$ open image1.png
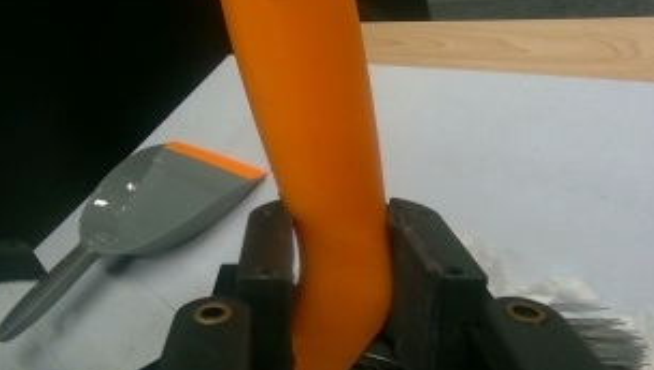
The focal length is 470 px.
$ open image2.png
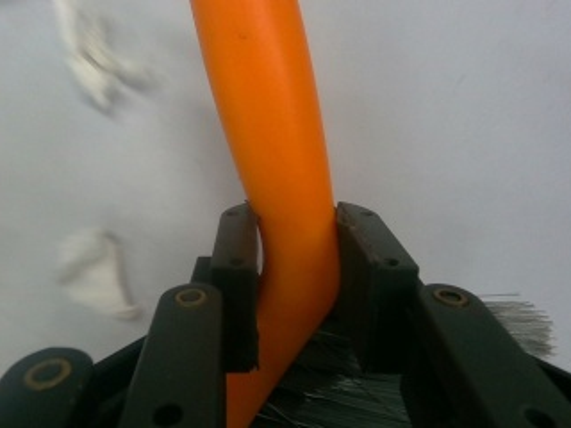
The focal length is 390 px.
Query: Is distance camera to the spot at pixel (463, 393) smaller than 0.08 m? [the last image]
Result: Yes
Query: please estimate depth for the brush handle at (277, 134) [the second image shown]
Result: Roughly 0.086 m.
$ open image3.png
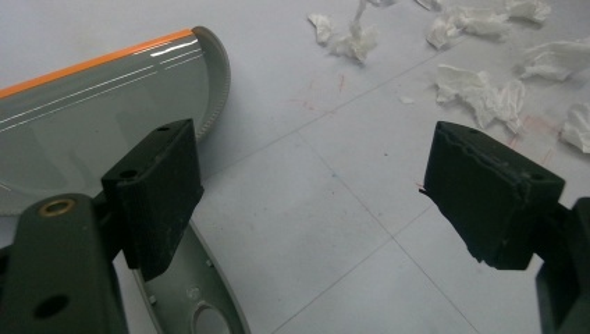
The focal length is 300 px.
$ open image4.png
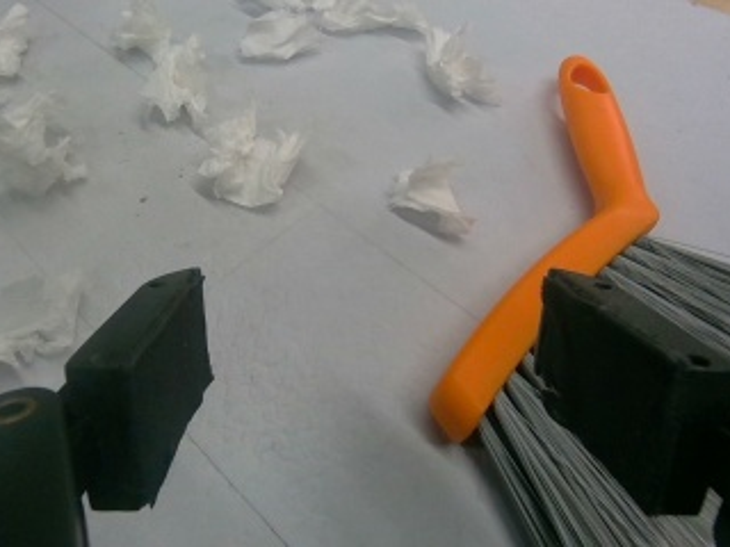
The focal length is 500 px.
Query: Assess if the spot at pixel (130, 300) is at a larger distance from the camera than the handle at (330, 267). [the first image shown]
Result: Yes
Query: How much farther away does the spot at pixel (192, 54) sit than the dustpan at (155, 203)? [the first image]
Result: It's 0.214 m farther away.
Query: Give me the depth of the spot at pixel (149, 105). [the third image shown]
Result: The depth is 0.216 m.
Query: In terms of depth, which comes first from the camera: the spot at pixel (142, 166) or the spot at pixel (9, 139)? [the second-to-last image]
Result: the spot at pixel (142, 166)
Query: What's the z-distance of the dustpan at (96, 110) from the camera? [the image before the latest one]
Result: I'd estimate 0.211 m.
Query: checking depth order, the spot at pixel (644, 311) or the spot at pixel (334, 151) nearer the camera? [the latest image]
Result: The spot at pixel (644, 311) is the nearer one.
